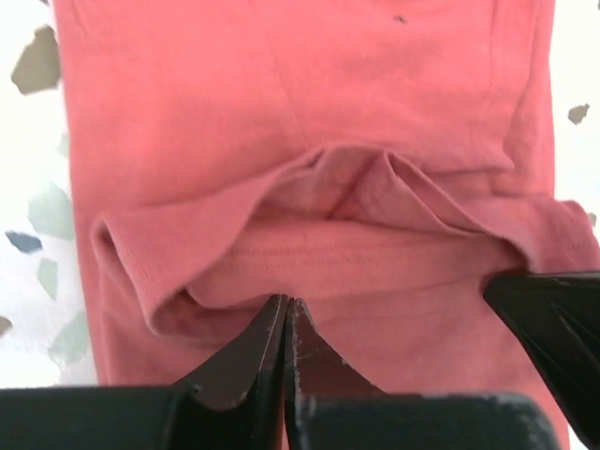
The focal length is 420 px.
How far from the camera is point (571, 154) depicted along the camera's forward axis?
244mm

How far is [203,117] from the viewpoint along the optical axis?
15.0 centimetres

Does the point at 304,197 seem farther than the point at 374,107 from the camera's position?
No

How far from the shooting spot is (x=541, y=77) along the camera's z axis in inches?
8.34

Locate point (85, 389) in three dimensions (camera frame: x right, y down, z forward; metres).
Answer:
(-0.018, 0.014, 0.034)

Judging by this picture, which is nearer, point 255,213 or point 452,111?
point 255,213

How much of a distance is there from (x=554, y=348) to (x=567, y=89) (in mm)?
160

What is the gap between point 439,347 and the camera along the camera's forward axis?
7.79 inches

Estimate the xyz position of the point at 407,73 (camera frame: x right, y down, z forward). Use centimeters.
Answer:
(5.0, -7.0, 19.4)

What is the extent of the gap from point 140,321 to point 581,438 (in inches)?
6.20

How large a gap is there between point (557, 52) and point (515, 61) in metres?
0.05

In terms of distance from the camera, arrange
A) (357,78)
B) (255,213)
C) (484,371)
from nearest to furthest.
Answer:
(255,213) → (357,78) → (484,371)

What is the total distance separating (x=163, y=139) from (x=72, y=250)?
56mm

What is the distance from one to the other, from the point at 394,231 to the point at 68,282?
0.421ft

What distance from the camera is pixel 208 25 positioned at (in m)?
0.15

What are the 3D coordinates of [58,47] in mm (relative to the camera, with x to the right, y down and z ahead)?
(-78, -57, 137)

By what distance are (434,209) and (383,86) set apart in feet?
0.20

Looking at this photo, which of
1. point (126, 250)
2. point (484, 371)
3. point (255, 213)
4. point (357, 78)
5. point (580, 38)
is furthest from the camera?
point (580, 38)

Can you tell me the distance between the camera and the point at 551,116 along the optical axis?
0.727 feet

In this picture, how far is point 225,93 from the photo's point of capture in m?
0.15

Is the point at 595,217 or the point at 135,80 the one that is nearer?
the point at 135,80

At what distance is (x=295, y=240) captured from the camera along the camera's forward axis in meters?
0.16

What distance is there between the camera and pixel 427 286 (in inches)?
7.30
